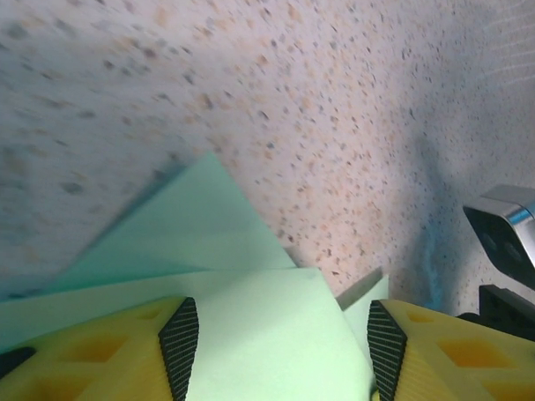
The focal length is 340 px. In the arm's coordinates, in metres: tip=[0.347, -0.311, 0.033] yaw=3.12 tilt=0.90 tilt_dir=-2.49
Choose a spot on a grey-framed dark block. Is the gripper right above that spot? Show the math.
Grey-framed dark block: pixel (516, 233)
Going straight down, the gripper lands at: (231, 297)
Offset right in the image ≈ 0.115 m
Offset up in the image ≈ 0.016 m
Image right, in the arm's axes = (cos(yaw), sin(yaw)) = (cos(3.12), sin(3.12)) = (-1.000, 0.022)
Image up, in the arm's axes = (-sin(yaw), cos(yaw)) = (-0.022, -1.000)
Move = offset right * image right + offset up * image up = 0.115 * (-1.000, 0.022) + 0.016 * (-0.022, -1.000) = (-0.115, -0.013) m
New position = tip + move = (0.347, -0.311) + (-0.115, -0.013) = (0.232, -0.324) m
Length of the move = sqrt((-0.115)^2 + (-0.013)^2) = 0.116 m
Lined up (within 0.02 m)? 0.116 >= 0.02, so no
